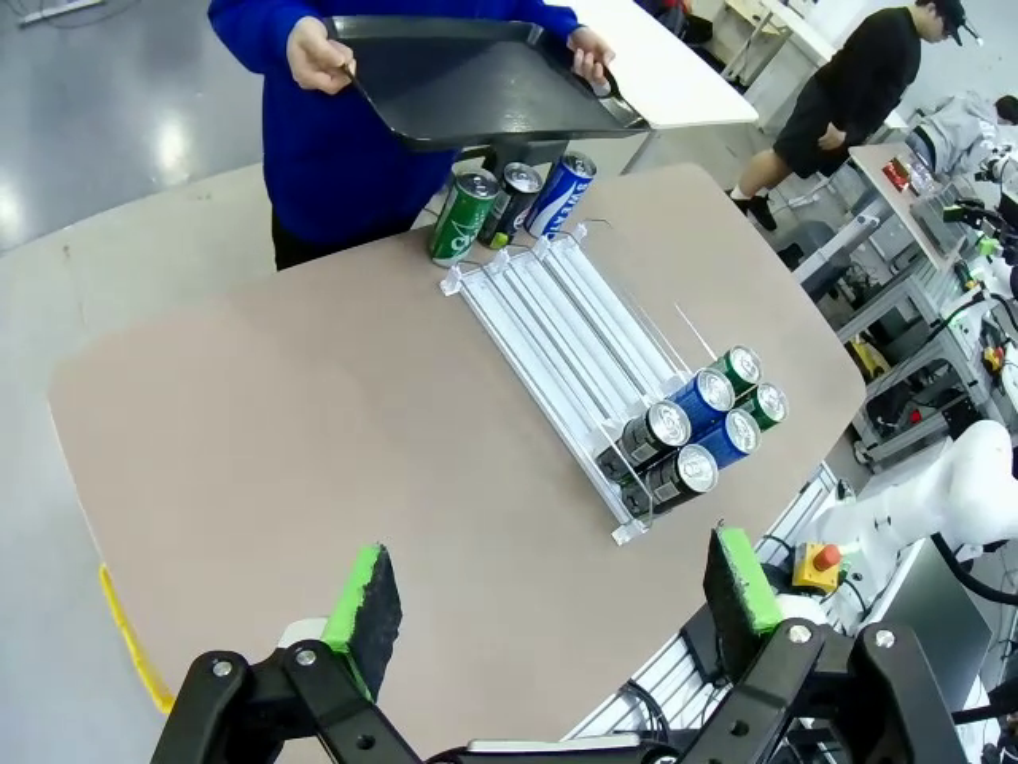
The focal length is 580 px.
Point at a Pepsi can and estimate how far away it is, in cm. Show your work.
Position in the image: (705, 398)
Edge pixels: (687, 382), (719, 418)
Size in the image = √((719 - 687)² + (418 - 382)²) = 48 px
True size ≈ 5.2 cm
Distance from the camera = focal length · true size / size in the image = 580 · 5.2 / 48 = 62.8 cm
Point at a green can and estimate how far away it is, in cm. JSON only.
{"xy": [765, 405], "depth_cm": 62.0}
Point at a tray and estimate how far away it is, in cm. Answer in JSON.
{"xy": [454, 83], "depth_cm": 64.5}
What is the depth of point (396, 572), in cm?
52.9
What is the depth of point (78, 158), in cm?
149.9
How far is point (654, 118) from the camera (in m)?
1.122
